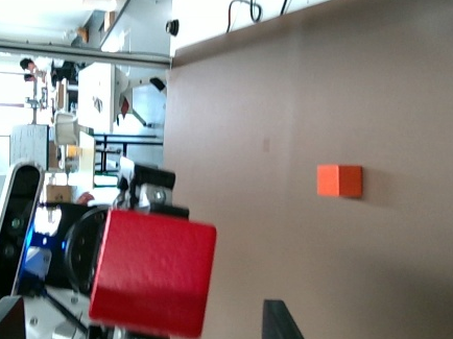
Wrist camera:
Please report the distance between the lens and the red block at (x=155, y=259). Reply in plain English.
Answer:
Roughly 17.9 cm from the viewpoint.
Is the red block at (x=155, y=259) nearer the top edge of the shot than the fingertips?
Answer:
Yes.
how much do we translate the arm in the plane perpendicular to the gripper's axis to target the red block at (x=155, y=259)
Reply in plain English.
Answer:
Jog 0.2 cm right and 1.5 cm up.
